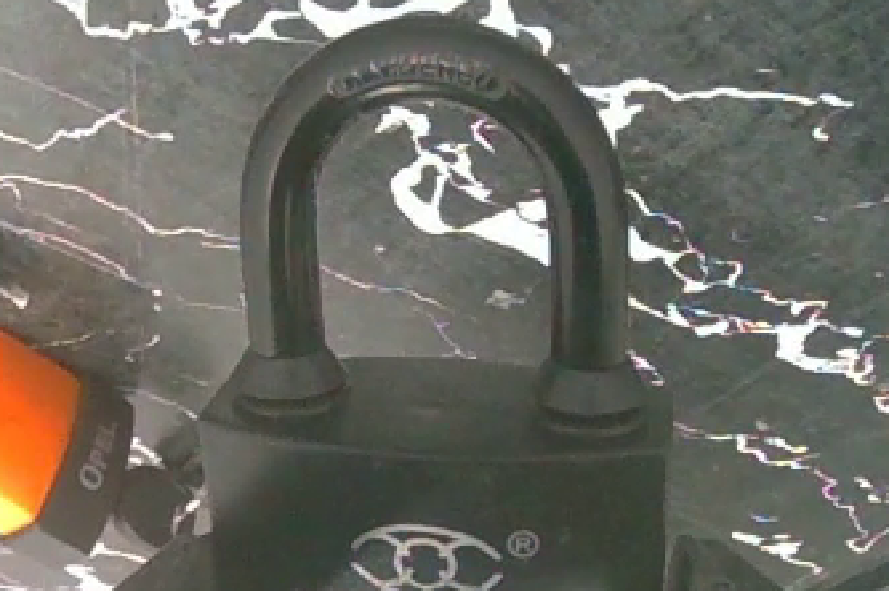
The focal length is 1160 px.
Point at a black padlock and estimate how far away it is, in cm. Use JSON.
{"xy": [435, 488], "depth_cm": 12.6}
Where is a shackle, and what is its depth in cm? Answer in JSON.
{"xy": [419, 57], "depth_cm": 11.4}
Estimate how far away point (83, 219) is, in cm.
24.3
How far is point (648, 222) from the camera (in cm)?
24.7
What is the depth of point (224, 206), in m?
0.241
